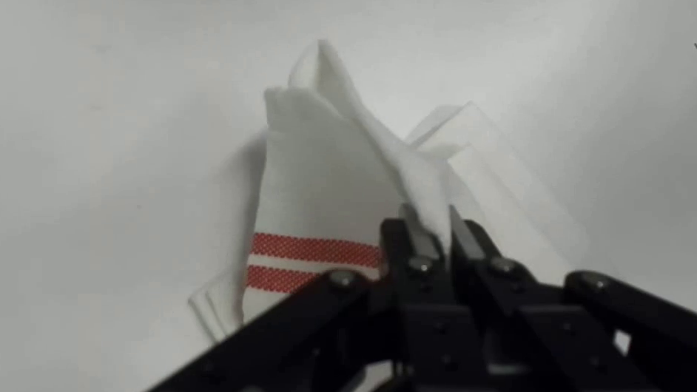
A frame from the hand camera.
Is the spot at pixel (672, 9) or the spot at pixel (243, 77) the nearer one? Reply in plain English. For the spot at pixel (672, 9) versus the spot at pixel (243, 77), closer to the camera is the spot at pixel (243, 77).
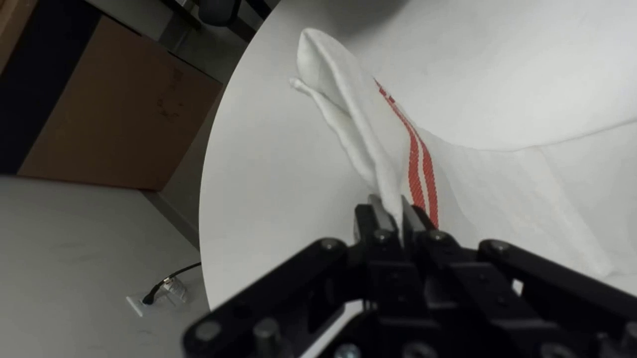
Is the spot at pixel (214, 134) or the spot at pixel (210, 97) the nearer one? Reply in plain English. For the spot at pixel (214, 134) versus the spot at pixel (210, 97), closer to the camera is the spot at pixel (214, 134).
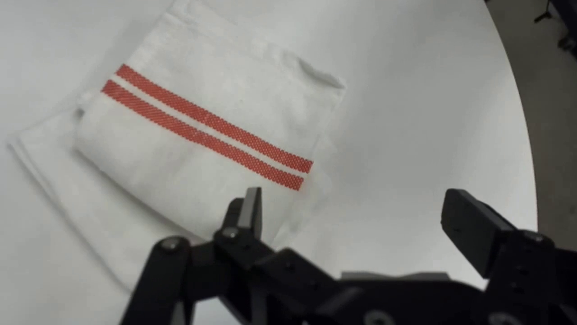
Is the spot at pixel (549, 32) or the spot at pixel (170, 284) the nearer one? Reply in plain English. For the spot at pixel (549, 32) versus the spot at pixel (170, 284), closer to the camera is the spot at pixel (170, 284).
